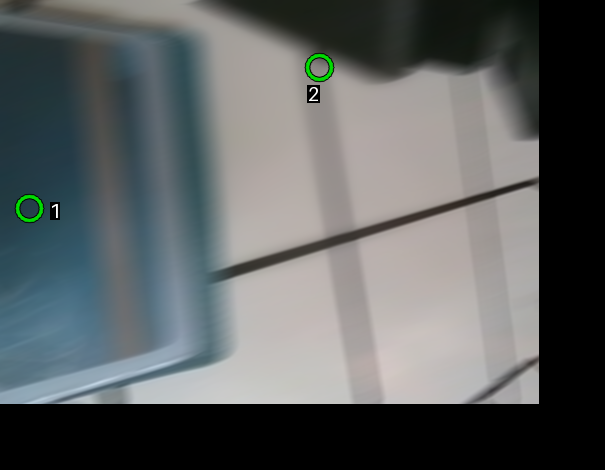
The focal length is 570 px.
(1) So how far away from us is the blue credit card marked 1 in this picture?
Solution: about 5.7 inches
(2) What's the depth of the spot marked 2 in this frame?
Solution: about 8.8 inches
